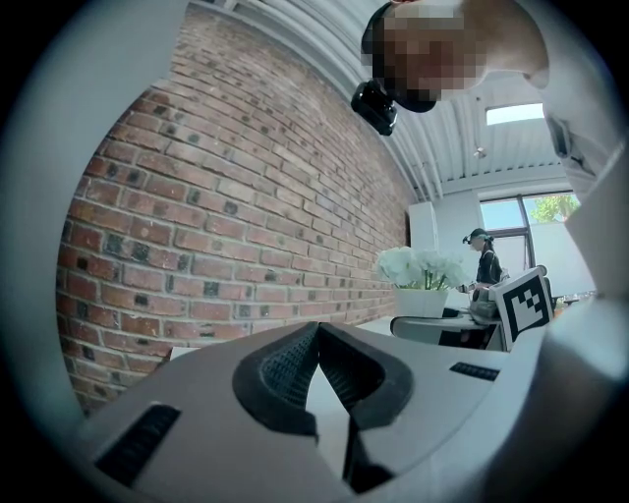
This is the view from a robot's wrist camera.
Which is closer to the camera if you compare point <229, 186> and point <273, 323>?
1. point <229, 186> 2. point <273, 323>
1.
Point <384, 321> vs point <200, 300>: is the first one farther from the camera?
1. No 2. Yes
2.
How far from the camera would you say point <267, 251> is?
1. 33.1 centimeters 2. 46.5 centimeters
2.
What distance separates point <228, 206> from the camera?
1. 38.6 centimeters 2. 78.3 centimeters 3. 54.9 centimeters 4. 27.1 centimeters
1.
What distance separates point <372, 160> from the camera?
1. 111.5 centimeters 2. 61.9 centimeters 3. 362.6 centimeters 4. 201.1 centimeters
1.
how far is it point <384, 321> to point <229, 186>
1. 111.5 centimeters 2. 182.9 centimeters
1.
